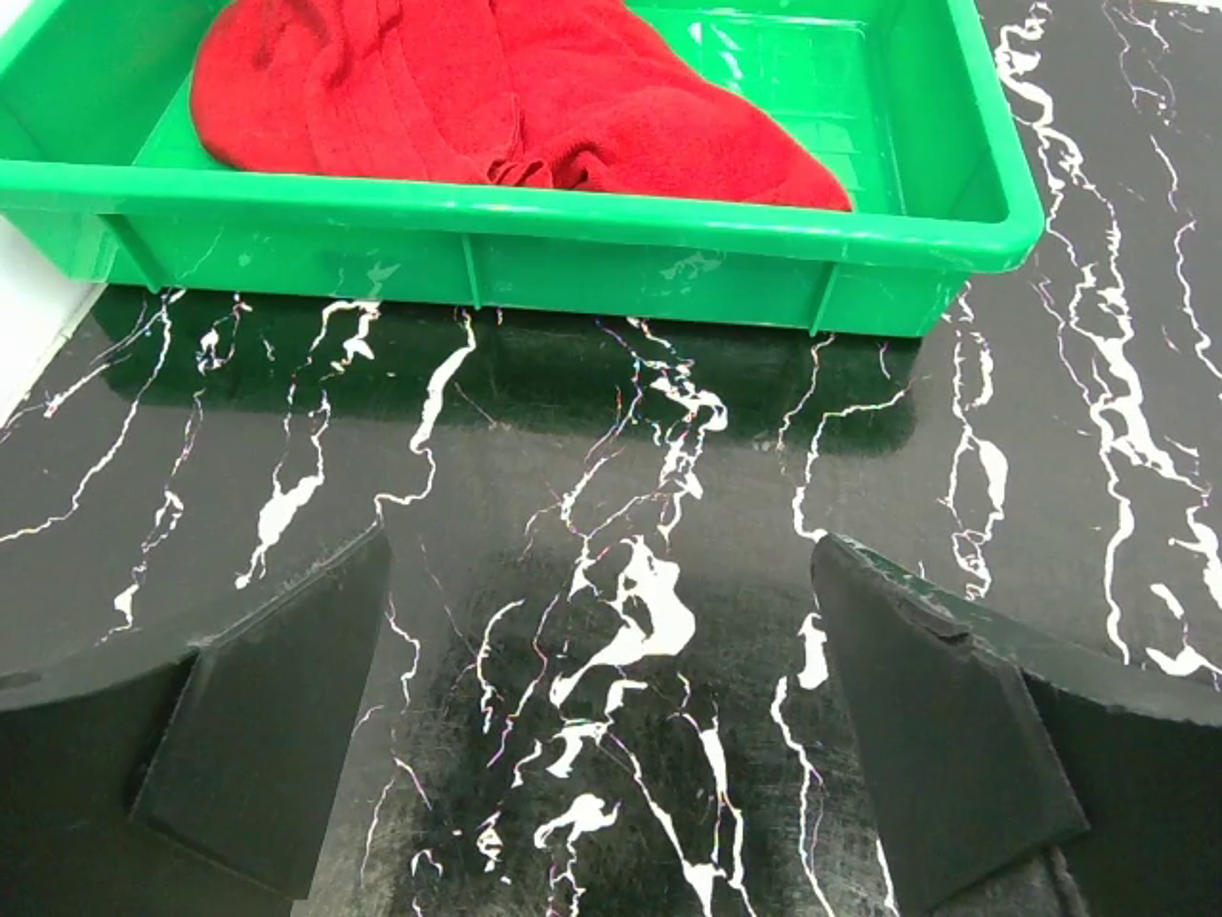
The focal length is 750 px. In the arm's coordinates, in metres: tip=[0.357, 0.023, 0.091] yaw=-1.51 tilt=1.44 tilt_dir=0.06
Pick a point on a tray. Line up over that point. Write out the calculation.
Tray: at (884, 85)
Going straight down, the gripper lands at: (604, 684)
Offset right in the picture ≈ 0.132 m
Offset up in the picture ≈ 0.287 m
Picture right, in the arm's axes = (cos(yaw), sin(yaw)) = (cos(-1.51), sin(-1.51)) = (0.061, -0.998)
Picture up, in the arm's axes = (-sin(yaw), cos(yaw)) = (0.998, 0.061)
Move = offset right × picture right + offset up × picture up = 0.132 × (0.061, -0.998) + 0.287 × (0.998, 0.061) = (0.294, -0.114) m
Goal = tip + move = (0.357, 0.023) + (0.294, -0.114) = (0.651, -0.091) m
Length of the move = √(0.294² + (-0.114)²) = 0.315 m
Already lined up (within 0.02 m)? 0.315 ≥ 0.02, so no
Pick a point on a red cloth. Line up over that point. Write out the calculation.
Red cloth: at (541, 94)
Going straight down, the gripper lands at: (604, 684)
Offset right in the picture ≈ -0.031 m
Offset up in the picture ≈ 0.235 m
Picture right, in the arm's axes = (cos(yaw), sin(yaw)) = (cos(-1.51), sin(-1.51)) = (0.061, -0.998)
Picture up, in the arm's axes = (-sin(yaw), cos(yaw)) = (0.998, 0.061)
Move = offset right × picture right + offset up × picture up = -0.031 × (0.061, -0.998) + 0.235 × (0.998, 0.061) = (0.233, 0.045) m
Goal = tip + move = (0.357, 0.023) + (0.233, 0.045) = (0.590, 0.068) m
Length of the move = √(0.233² + 0.045²) = 0.237 m
Already lined up (within 0.02 m)? 0.237 ≥ 0.02, so no
